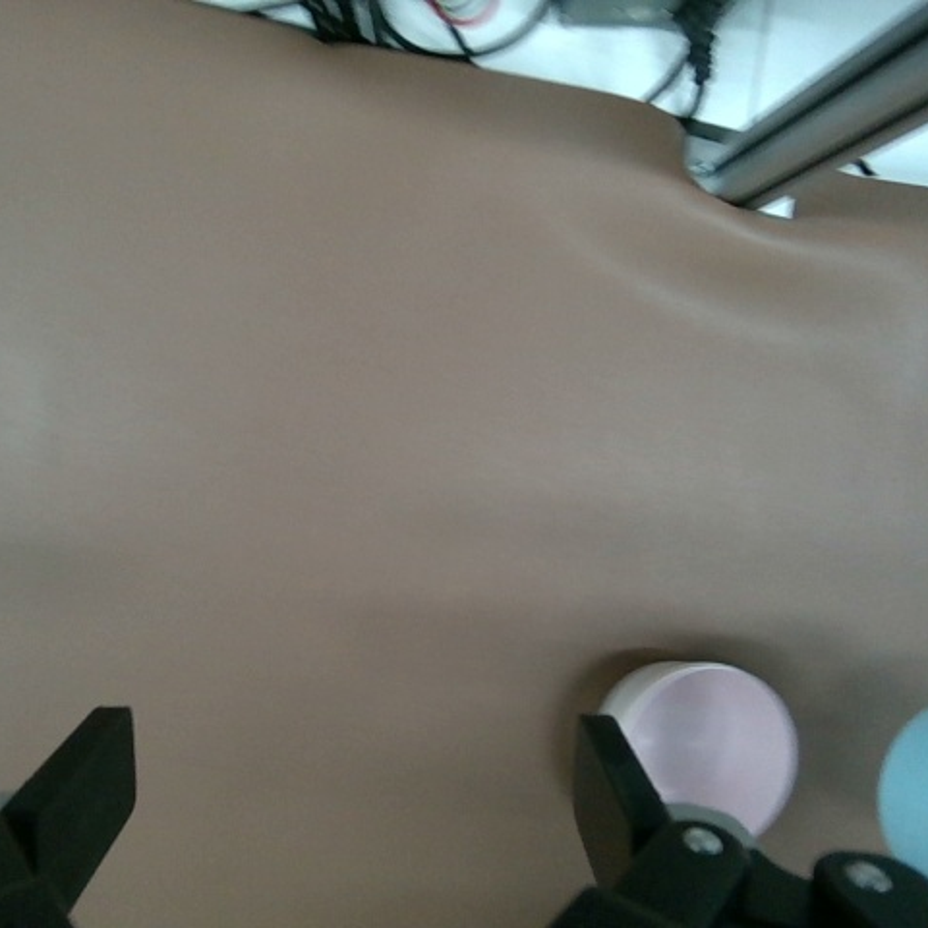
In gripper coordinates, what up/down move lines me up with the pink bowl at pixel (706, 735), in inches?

down by 5.5 inches

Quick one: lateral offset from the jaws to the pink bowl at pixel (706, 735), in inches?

right by 8.3 inches

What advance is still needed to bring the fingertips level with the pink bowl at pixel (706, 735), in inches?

approximately 12.5 inches

